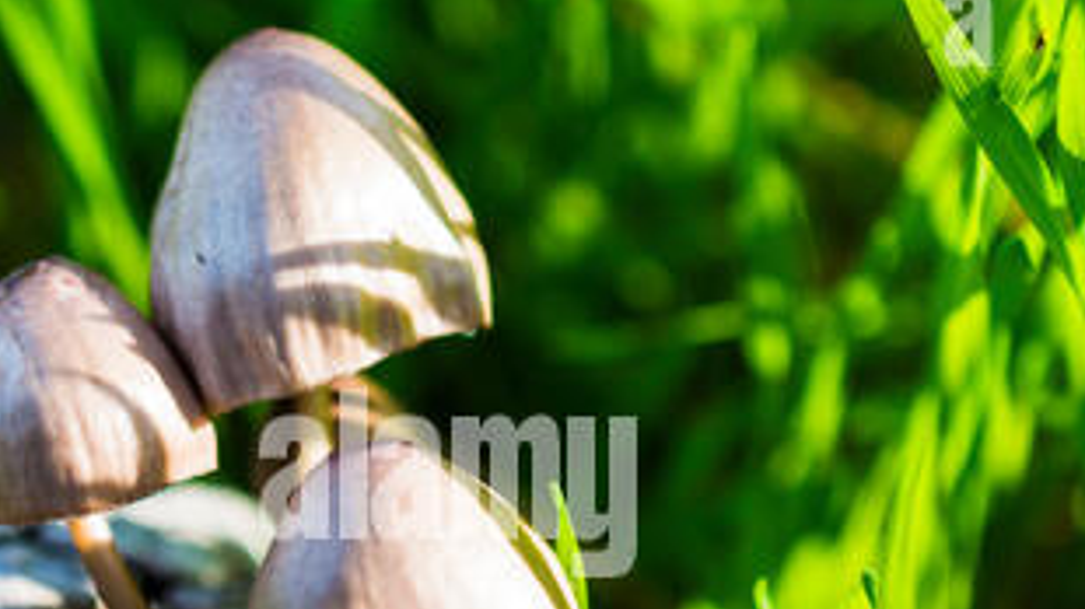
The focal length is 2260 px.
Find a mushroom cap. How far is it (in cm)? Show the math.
Location: (306, 225)
Endpoints: (278, 33), (323, 383)
Apparent span = √((323 − 278)² + (383 − 33)²) = 353 px
True span ≈ 2.1 cm
Depth = focal length × true span ÷ apparent span = 2260 × 2.1 ÷ 353 = 13.4 cm
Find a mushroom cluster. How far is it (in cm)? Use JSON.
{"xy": [299, 327], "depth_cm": 13.4}
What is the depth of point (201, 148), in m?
0.139
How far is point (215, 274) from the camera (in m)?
0.135
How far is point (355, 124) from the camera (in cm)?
13.9
